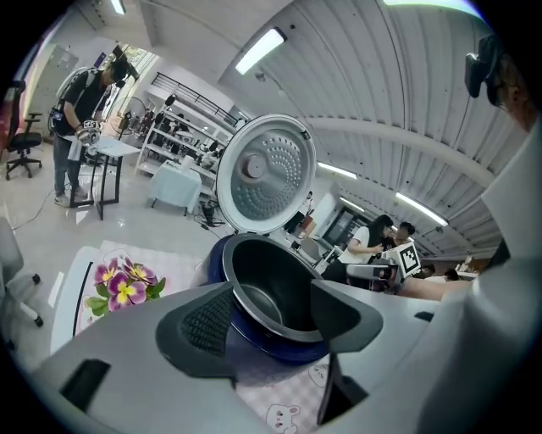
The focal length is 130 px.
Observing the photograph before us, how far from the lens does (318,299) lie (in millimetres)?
76

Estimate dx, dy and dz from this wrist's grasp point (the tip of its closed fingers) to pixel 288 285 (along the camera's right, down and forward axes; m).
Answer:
(0.041, 0.119, 0.206)

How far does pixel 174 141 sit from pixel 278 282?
3.469 meters

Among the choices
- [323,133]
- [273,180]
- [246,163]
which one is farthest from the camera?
[323,133]

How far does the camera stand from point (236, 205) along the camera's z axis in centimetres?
25.6

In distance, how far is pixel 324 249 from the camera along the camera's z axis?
14.070 feet

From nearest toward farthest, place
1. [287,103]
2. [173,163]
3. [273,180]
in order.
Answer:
1. [273,180]
2. [173,163]
3. [287,103]

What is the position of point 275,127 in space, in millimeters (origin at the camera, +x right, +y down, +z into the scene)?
(11, -171, 206)

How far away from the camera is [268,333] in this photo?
10.5cm

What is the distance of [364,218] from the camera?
159.48 inches

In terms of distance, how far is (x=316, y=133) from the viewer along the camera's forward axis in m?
2.669

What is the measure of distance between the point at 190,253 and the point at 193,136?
2.562 m

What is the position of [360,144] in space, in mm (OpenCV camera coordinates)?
(1840, -1537, 2062)

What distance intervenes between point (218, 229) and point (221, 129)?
2626 mm

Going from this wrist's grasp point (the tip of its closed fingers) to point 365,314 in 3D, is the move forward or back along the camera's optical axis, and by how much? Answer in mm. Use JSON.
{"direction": "back", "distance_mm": 70}

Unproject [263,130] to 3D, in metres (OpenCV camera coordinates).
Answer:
(-0.010, -0.157, 0.198)

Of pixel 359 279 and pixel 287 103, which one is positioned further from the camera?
pixel 287 103

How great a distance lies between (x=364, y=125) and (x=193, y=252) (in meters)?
3.082

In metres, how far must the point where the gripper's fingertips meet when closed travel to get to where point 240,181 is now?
0.187

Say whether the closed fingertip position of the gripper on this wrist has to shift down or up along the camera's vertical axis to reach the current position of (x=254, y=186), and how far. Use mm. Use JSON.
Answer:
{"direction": "up", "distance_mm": 122}

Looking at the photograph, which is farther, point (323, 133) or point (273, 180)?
point (323, 133)

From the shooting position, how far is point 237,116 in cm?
325.7

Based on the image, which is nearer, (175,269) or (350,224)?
(175,269)

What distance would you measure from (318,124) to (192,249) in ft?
10.196

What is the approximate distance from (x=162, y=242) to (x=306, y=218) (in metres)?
3.800

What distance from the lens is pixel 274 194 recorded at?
1.019 ft

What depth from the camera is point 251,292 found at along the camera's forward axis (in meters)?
0.307
